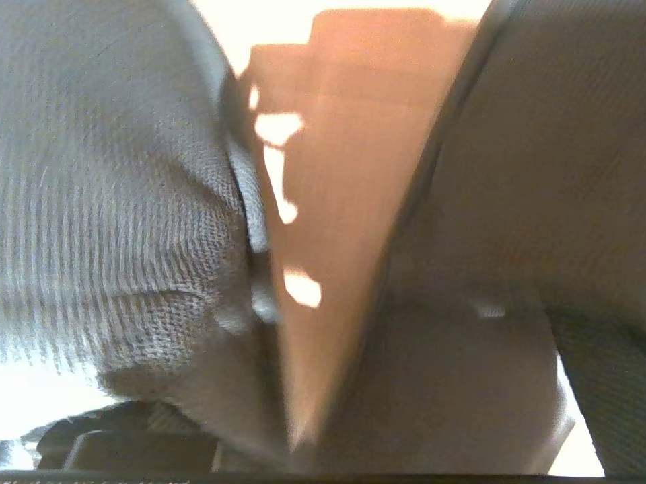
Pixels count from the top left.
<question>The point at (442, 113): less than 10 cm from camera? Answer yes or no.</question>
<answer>No.</answer>
